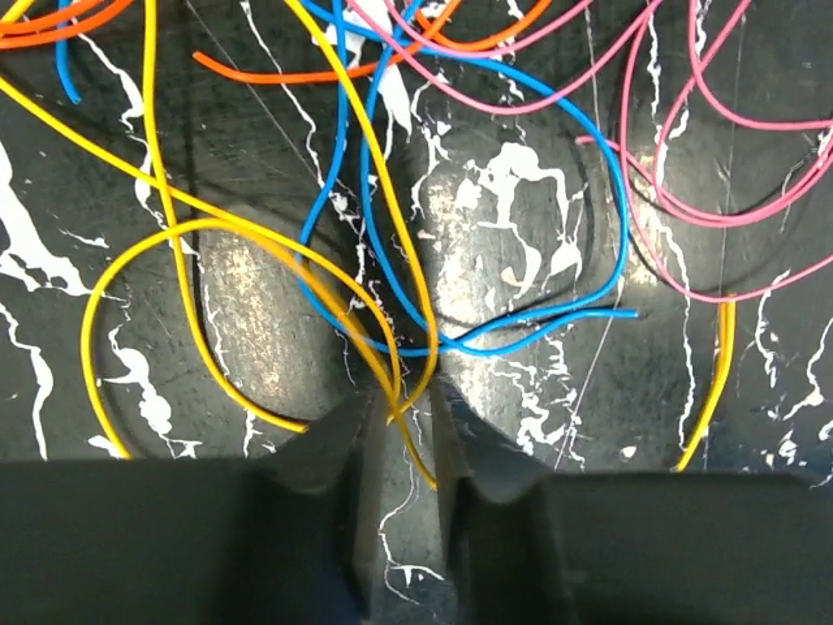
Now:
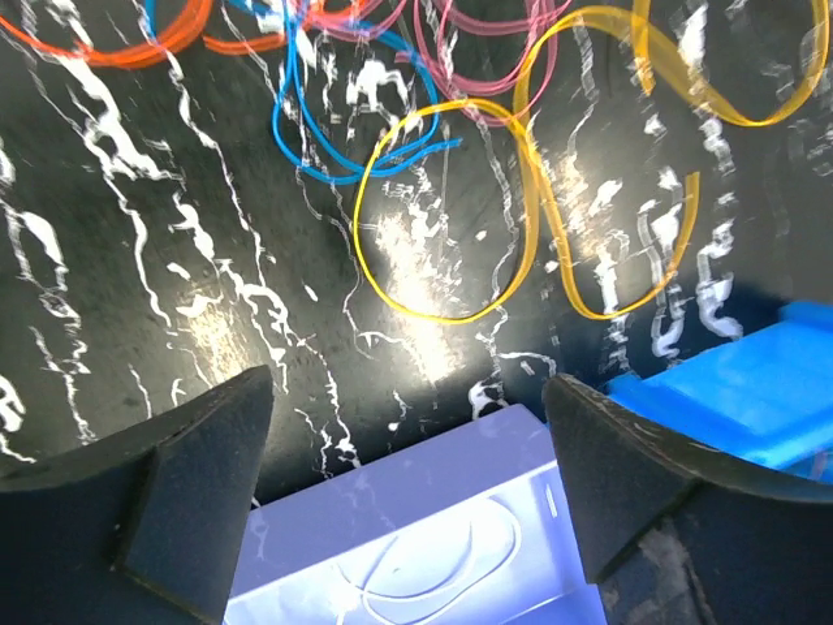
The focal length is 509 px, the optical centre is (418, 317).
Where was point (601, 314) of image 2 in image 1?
hidden
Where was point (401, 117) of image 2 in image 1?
[550, 248]
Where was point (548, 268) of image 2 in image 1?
hidden
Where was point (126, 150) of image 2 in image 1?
[28, 242]
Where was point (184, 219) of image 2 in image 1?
[125, 371]
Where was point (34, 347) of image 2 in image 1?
out of view
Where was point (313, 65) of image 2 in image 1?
[405, 136]
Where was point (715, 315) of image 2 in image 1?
out of view
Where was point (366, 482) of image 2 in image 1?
out of view
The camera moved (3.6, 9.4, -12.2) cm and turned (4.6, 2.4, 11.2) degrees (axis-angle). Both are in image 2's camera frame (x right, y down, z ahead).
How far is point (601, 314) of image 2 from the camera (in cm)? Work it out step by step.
In image 1: hidden, so can't triangulate
Estimated depth ≈ 32.1 cm
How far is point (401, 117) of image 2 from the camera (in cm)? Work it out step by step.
In image 1: (550, 248)
Lens distortion: small
Corrected for the turn = (550, 248) rotated by (-4.6, -2.4, -11.2) degrees = (515, 268)
Parallax in y = 268 - 117 = 151 px
Pixels from centre = 268 - 317 = -49 px
Depth = (focal length * move down - pixels from centre * move ahead) / parallax = (509 * 9.4 - (-49) * (-12.2)) / 151 = (4784.6 - 597.8) / 151 = 4186.8 / 151 = 27.7 cm
